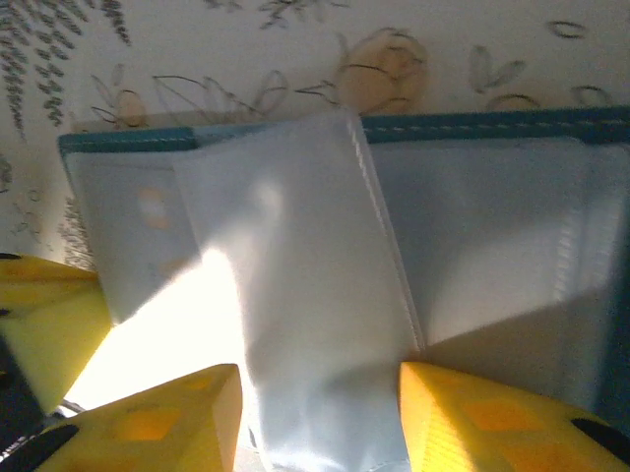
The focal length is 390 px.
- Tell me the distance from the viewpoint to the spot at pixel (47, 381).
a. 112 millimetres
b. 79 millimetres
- a
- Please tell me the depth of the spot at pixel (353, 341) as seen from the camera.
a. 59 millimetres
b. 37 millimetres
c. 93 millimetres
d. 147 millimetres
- c
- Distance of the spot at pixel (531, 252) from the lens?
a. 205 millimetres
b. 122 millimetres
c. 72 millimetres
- c
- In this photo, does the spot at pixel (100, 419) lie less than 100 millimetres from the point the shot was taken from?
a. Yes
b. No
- a
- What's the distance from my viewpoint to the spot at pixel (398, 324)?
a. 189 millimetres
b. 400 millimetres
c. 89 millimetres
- c
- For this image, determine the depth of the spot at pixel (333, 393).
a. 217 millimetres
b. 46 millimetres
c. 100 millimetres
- c
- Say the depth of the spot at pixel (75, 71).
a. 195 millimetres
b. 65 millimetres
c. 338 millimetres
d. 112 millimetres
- d
